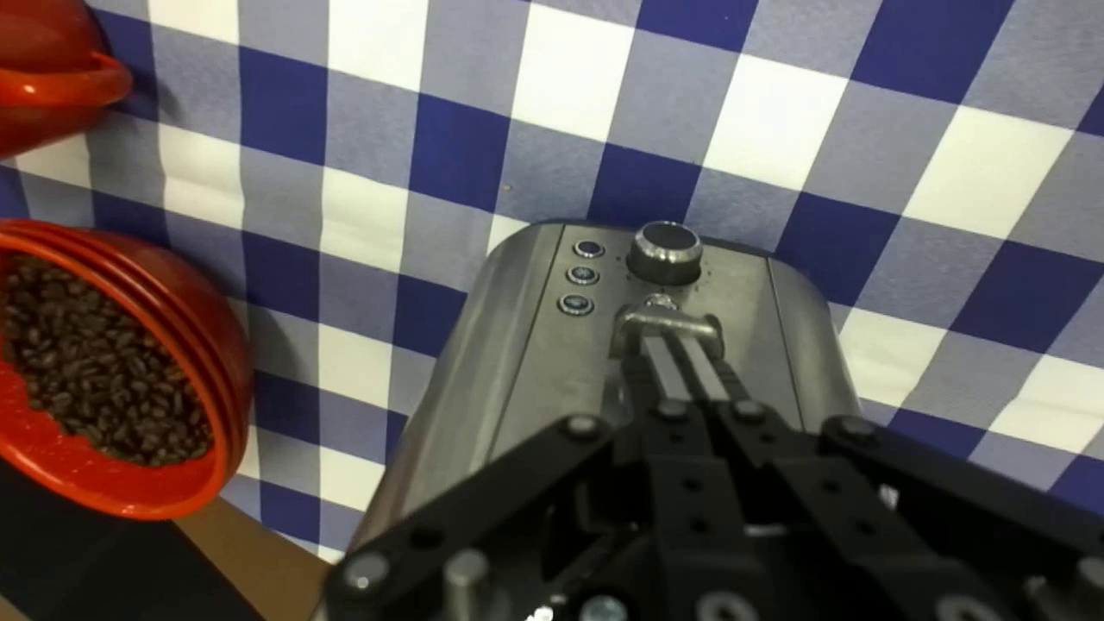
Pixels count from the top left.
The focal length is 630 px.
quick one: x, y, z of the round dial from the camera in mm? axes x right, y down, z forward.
(39, -20, 219)

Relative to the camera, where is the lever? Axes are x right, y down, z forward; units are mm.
(33, 4, 184)

